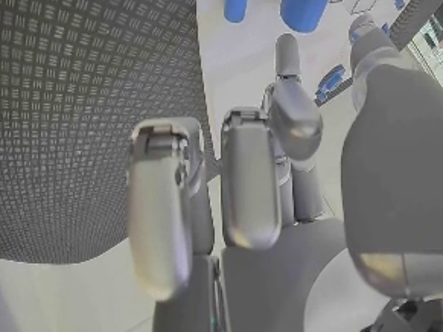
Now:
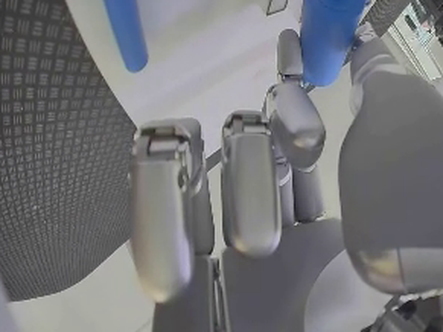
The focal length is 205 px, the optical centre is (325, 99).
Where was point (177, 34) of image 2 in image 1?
[262, 3]
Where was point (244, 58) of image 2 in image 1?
[300, 42]
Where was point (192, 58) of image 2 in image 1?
[265, 30]
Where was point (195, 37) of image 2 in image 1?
[273, 10]
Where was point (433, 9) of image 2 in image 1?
out of view
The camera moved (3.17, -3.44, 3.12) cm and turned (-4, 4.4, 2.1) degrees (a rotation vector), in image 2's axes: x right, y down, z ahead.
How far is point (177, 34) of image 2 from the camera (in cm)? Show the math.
Same point in image 1: (262, 3)
Lens distortion: too large to triangulate
Depth by eye ≈ 10.8 cm
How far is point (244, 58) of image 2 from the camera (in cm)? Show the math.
Same point in image 1: (300, 42)
Lens distortion: too large to triangulate
Depth by eye ≈ 19.2 cm
